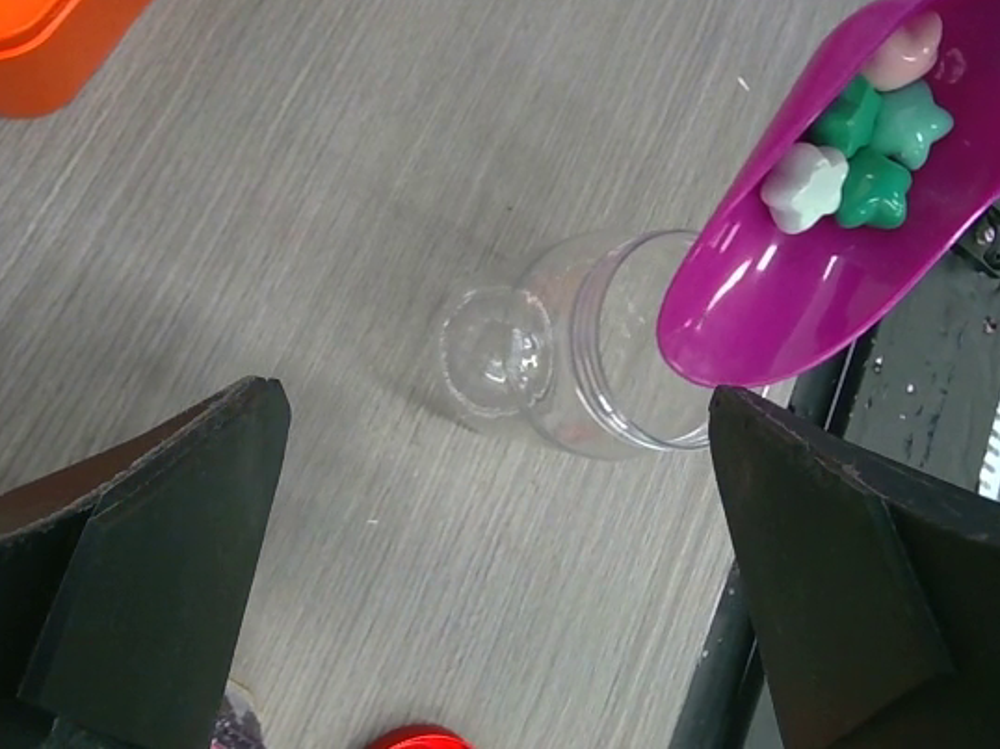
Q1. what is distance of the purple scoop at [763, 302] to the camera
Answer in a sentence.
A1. The purple scoop at [763, 302] has a depth from the camera of 19.0 centimetres.

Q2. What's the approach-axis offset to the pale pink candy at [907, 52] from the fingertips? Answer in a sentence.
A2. Depth-wise, along the approach, the pale pink candy at [907, 52] lies in front of the fingers by 8.0 centimetres.

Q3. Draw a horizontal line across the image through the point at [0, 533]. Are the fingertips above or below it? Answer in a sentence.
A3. In the image, the fingertips are above the point at [0, 533].

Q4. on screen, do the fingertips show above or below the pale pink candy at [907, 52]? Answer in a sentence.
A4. The fingertips appear below the pale pink candy at [907, 52] in the camera image.

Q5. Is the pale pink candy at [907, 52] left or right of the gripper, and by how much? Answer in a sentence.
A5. Lining my fingers up with the pale pink candy at [907, 52] takes a sideways move of 10.2 centimetres to the right.

